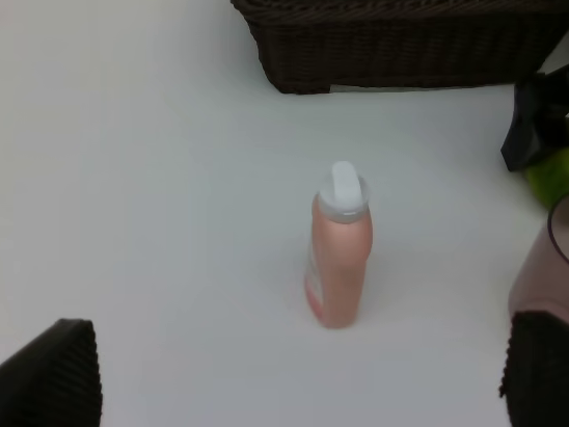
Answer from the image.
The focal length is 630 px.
If the mauve cup is the target, is a leftward correction in the camera view the wrong move? -> Yes
If I tell someone standing where the camera is to look right of the mauve cup to find the pink bottle seen at x=340, y=249, is that correct advice? -> No
